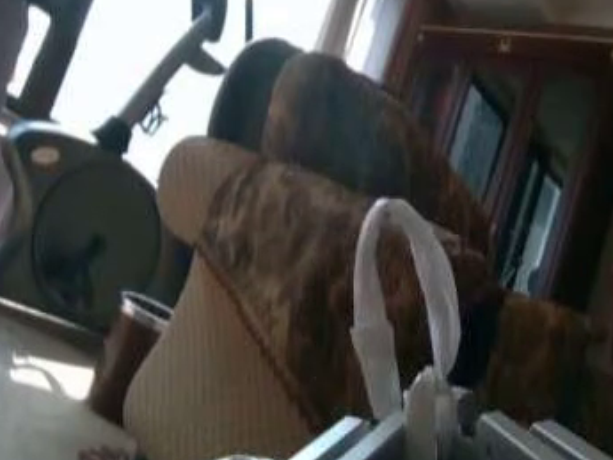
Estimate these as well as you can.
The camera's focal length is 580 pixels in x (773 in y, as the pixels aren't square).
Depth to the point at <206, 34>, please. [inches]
101.6 inches.
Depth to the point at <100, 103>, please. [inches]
131.9 inches.
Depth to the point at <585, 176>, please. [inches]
108.7 inches.
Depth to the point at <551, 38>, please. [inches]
121.3 inches.
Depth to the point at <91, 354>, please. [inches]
87.8 inches.
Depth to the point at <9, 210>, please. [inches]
98.3 inches.
